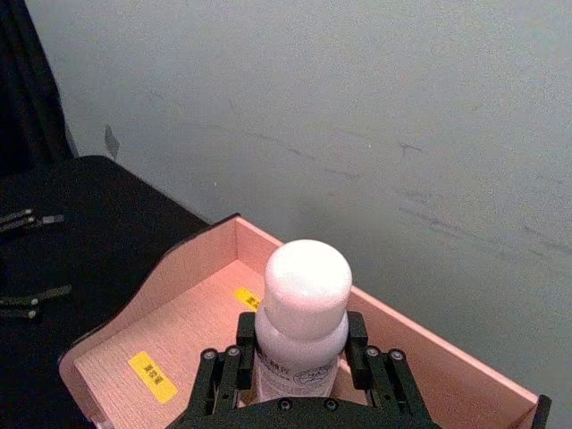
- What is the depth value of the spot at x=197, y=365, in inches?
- About 10.8 in.
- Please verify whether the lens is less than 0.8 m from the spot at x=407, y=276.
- Yep
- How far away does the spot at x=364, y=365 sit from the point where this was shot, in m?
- I'd say 0.139 m.
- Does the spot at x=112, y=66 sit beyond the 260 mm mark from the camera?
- Yep
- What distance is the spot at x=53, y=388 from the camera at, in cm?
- The camera is 34.1 cm from the spot at x=53, y=388.
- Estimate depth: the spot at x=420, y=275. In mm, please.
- I'd estimate 345 mm.
